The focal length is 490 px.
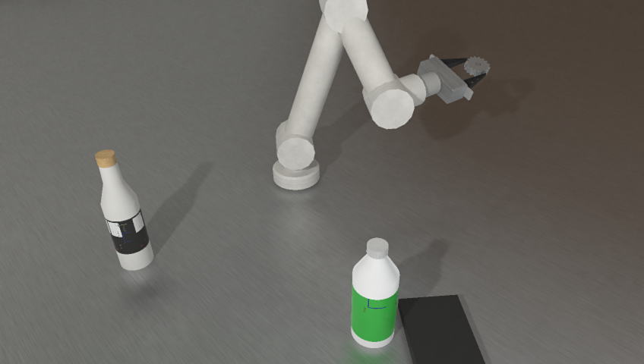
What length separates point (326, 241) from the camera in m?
0.959

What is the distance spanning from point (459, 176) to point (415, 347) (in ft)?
1.708

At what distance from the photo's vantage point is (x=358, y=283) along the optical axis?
2.277 ft

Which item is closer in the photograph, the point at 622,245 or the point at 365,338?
the point at 365,338

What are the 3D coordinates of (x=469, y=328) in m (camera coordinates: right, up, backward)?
(0.227, -0.226, -0.755)

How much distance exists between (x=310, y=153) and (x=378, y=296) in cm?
44.7

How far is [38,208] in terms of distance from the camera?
106.5cm

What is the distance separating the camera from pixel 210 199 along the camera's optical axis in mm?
1081

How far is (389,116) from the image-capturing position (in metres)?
0.916

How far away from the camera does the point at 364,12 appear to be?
90.6cm

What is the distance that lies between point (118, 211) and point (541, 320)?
71.9cm

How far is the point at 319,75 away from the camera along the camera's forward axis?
980mm

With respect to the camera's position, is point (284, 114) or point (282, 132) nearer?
point (282, 132)

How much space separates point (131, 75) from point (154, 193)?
0.766 meters

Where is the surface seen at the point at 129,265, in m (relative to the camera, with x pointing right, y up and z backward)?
(-0.351, -0.153, -0.896)

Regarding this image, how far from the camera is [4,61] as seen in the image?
183.8 centimetres

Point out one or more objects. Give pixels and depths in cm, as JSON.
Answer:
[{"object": "bottle", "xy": [374, 296], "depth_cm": 68.9}, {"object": "gear", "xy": [476, 66], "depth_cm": 102.9}]

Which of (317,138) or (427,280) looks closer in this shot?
(427,280)
